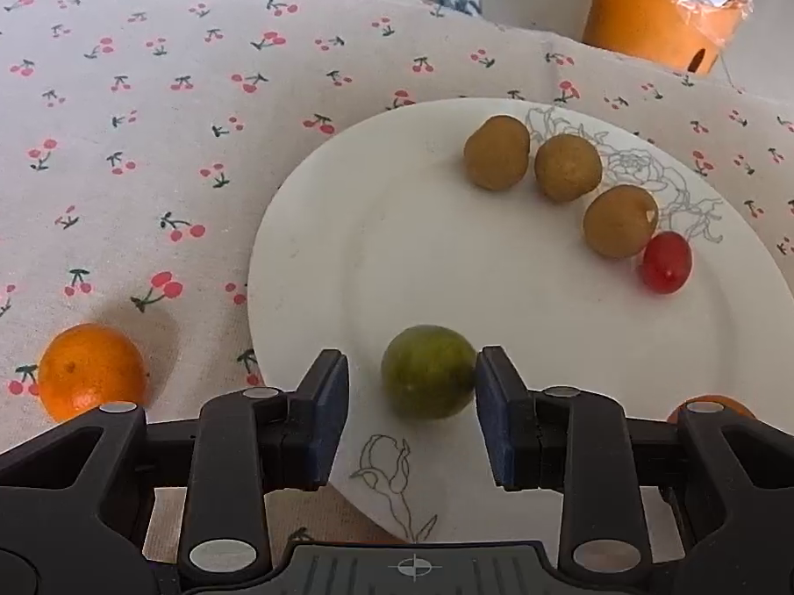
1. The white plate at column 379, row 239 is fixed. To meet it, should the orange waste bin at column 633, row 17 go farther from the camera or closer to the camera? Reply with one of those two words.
closer
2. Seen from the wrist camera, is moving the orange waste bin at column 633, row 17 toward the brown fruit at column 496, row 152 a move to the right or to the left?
left
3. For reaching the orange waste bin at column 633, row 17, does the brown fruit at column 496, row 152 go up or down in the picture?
up
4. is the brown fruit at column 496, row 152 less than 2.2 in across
yep
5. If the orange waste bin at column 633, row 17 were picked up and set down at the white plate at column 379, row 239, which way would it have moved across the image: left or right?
left
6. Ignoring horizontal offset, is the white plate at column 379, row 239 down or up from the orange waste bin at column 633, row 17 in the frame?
down
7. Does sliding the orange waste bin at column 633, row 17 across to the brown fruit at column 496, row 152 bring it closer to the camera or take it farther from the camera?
closer
